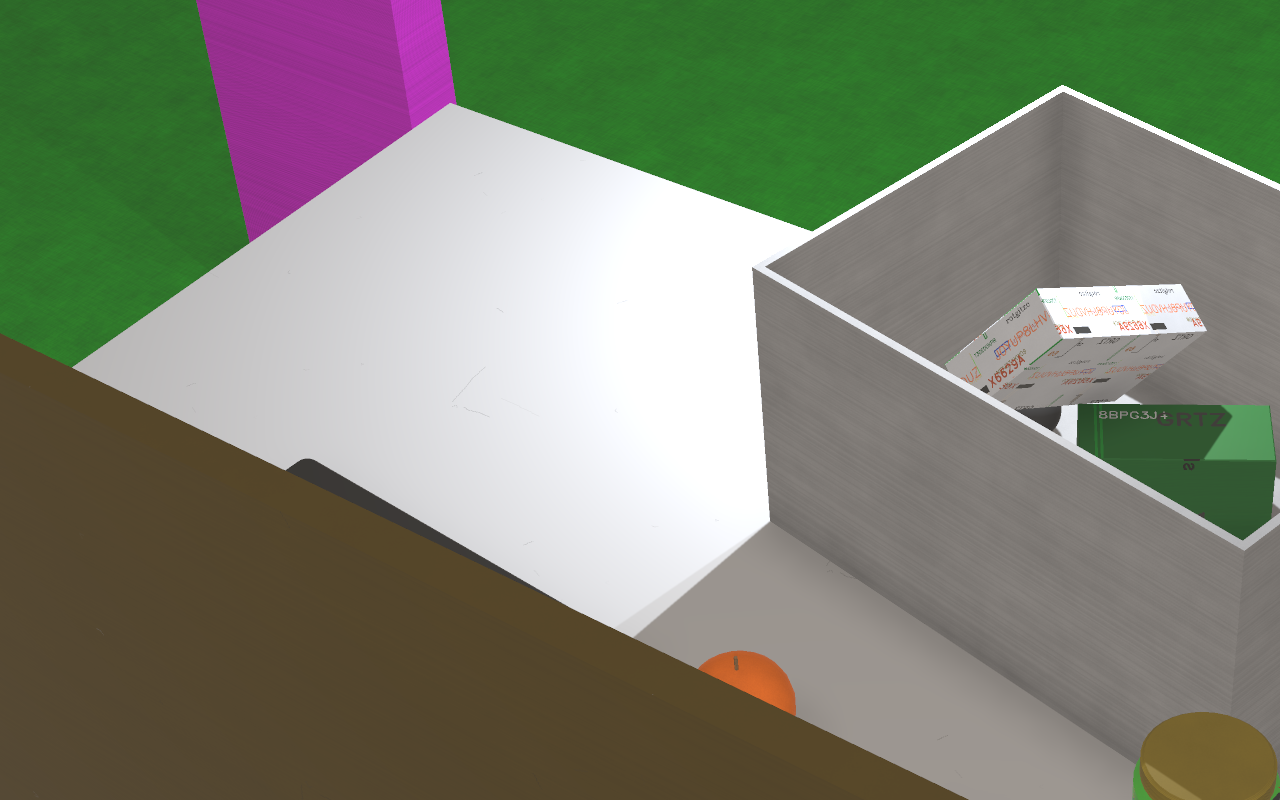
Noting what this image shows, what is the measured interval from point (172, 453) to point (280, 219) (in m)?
2.082

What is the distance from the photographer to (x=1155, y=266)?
178.1 centimetres

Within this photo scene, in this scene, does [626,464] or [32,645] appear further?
[626,464]

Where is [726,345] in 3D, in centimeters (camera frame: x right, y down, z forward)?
(6.7, -4.2, 193.5)

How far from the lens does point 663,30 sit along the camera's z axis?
12.290 ft

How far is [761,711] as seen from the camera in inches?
35.95

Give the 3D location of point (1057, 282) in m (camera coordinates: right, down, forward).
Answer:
(0.312, -0.088, 1.871)

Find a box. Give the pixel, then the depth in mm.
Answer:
[1078,344], 1598 mm

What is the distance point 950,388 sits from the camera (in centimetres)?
152.6

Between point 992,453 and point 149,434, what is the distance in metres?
0.619

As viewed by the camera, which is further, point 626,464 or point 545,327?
point 545,327

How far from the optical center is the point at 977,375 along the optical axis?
5.333ft

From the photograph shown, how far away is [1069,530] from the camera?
1500mm

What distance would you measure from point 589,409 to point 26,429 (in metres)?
0.792

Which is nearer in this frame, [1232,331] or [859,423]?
[859,423]

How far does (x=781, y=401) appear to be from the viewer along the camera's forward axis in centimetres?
168.4

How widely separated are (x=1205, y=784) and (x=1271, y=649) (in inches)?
5.52

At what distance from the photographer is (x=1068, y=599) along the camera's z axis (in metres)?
1.534
